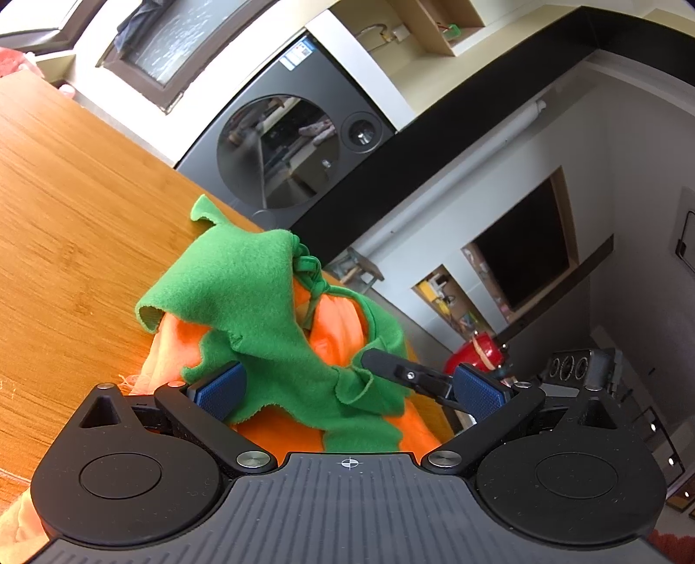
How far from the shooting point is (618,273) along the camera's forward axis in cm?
352.5

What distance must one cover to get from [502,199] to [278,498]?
2696mm

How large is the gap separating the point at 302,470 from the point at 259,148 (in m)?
1.36

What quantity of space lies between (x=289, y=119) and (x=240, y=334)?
1.25 m

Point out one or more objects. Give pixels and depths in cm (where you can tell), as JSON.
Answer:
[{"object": "wooden table", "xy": [64, 217]}, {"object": "green jagged collar", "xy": [261, 304], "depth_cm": 15.9}]

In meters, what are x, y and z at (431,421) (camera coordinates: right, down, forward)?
(0.100, 0.160, 0.353)

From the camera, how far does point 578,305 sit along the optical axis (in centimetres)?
410.2

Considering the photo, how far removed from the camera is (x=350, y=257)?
1.92 metres

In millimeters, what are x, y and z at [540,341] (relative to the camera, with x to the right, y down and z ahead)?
(3050, 860, 4442)

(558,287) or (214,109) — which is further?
(558,287)

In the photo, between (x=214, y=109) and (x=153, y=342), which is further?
(x=214, y=109)

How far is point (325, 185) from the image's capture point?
1431mm

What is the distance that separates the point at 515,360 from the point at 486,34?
4.55m

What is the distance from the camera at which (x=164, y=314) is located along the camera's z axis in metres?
0.13

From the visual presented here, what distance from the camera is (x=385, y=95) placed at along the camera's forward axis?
1.23 metres

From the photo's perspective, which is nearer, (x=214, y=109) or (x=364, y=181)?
(x=214, y=109)

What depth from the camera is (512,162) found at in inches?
82.52

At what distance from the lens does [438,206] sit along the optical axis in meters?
2.20
